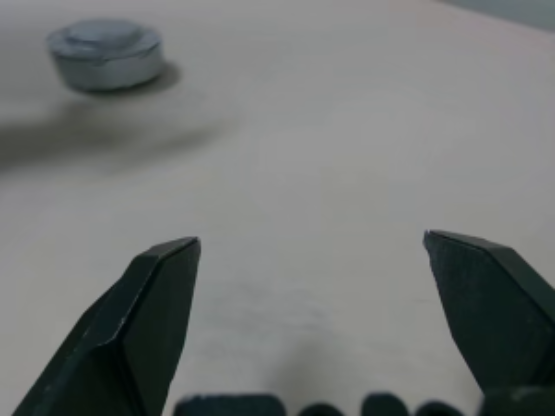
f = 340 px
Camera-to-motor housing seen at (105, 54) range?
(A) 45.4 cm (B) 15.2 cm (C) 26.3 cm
(C) 26.3 cm
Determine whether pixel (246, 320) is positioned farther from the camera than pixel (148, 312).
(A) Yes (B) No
(A) Yes
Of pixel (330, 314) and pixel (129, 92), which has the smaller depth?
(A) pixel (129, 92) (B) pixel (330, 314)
(B) pixel (330, 314)
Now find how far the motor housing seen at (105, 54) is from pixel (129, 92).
3.4 cm
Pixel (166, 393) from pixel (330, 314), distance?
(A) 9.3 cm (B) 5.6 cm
(A) 9.3 cm
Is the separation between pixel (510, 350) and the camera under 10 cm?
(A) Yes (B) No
(A) Yes
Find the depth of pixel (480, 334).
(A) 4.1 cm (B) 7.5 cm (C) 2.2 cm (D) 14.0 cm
(B) 7.5 cm
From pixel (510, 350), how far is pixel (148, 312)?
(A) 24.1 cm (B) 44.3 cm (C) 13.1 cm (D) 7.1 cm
(D) 7.1 cm
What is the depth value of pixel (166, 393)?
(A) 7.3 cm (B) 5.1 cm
(A) 7.3 cm
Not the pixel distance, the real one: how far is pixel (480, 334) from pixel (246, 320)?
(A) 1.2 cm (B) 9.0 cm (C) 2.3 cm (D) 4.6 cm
(B) 9.0 cm
